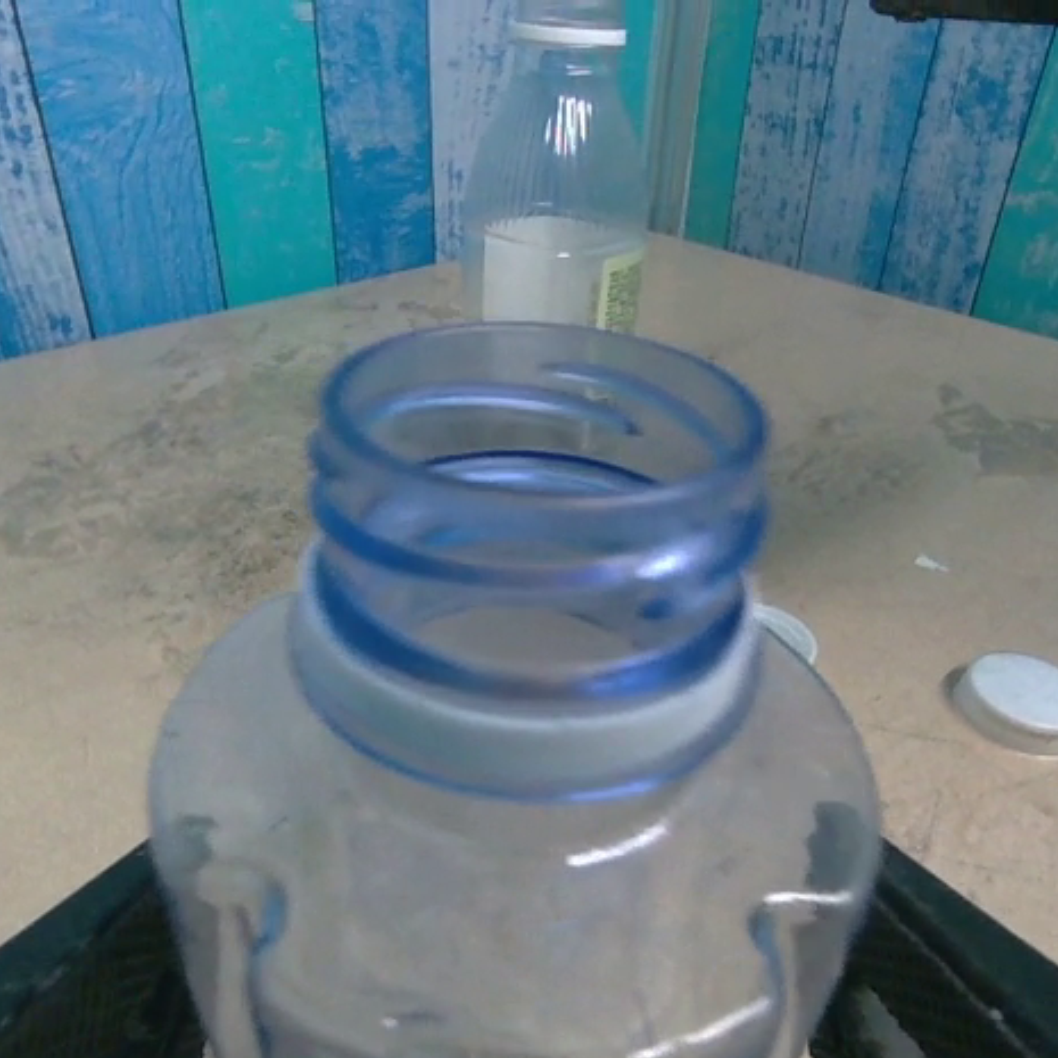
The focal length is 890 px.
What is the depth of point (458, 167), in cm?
71.9
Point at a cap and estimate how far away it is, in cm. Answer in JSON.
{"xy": [1031, 706], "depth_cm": 28.4}
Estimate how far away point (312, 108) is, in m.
0.617
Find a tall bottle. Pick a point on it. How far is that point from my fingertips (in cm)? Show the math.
Where the fingertips would meet: at (508, 855), depth ≈ 9.5 cm
Tall bottle: at (556, 205), depth ≈ 31.2 cm
Forward = object depth - fingertip depth = 31.2 - 9.5 = 21.7 cm
Right of the fingertips ≈ 1.8 cm
Down from the fingertips ≈ -15.3 cm
Straight-line distance = √(forward² + right² + down²) = √(21.7² + 1.8² + (-15.3)²) = 26.6 cm
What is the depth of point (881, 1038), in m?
0.079
